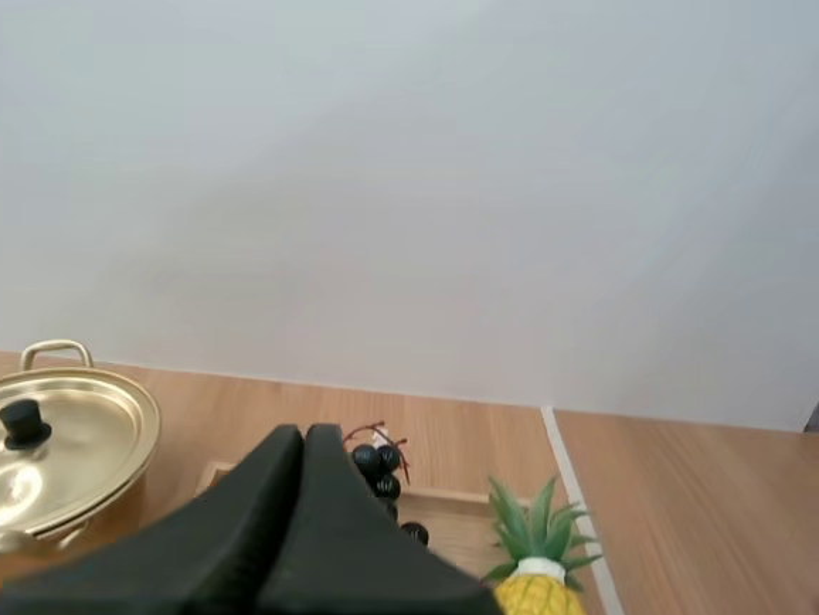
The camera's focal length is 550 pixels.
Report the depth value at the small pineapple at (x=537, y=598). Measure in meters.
0.293 meters
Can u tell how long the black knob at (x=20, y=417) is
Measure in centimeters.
3.2 centimeters
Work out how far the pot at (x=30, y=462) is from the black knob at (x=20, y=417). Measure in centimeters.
2.9 centimeters
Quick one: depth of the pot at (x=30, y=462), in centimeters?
34.4 centimeters
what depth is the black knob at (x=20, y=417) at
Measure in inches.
13.7 inches
